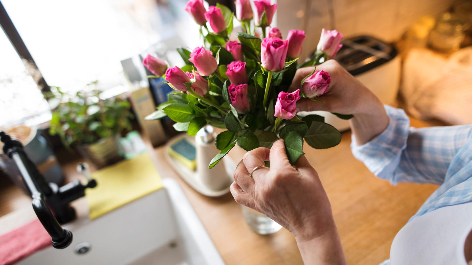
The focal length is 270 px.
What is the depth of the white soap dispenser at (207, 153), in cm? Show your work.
Opposite edges: (199, 129), (221, 190)
Actual span ~ 17.5 cm
Span in the image = sqrt((221 - 199)**2 + (190 - 129)**2) = 65 px
Depth = focal length * actual span / span in the image = 270 * 17.5 / 65 = 72.7 cm
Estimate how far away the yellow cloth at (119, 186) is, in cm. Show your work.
Opposite edges: (87, 200), (156, 168)
Actual span ~ 23.6 cm
Span in the image = sqrt((156 - 87)**2 + (200 - 168)**2) = 76 px
Depth = focal length * actual span / span in the image = 270 * 23.6 / 76 = 83.8 cm
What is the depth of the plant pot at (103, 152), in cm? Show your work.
Opposite edges: (77, 150), (119, 137)
Actual span ~ 14.5 cm
Span in the image = sqrt((119 - 77)**2 + (150 - 137)**2) = 44 px
Depth = focal length * actual span / span in the image = 270 * 14.5 / 44 = 89.0 cm
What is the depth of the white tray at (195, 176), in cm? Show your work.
Opposite edges: (165, 146), (232, 181)
Actual span ~ 23.0 cm
Span in the image = sqrt((232 - 165)**2 + (181 - 146)**2) = 76 px
Depth = focal length * actual span / span in the image = 270 * 23.0 / 76 = 81.7 cm
